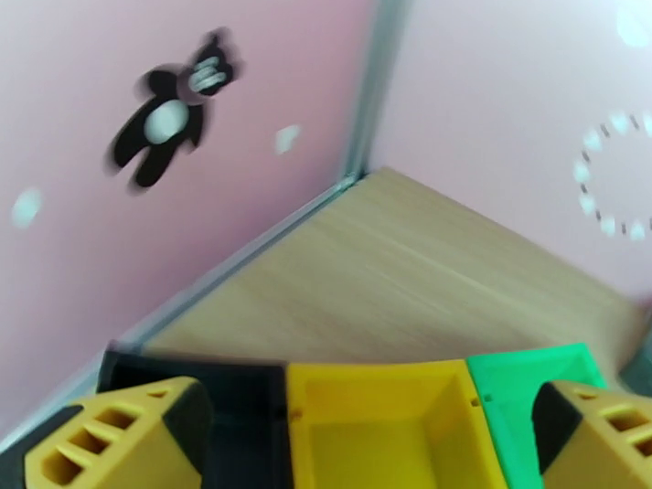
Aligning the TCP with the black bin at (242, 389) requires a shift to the left.
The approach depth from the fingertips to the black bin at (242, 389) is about 8.4 centimeters.
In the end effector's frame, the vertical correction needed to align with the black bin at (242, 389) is 11.1 centimeters down.
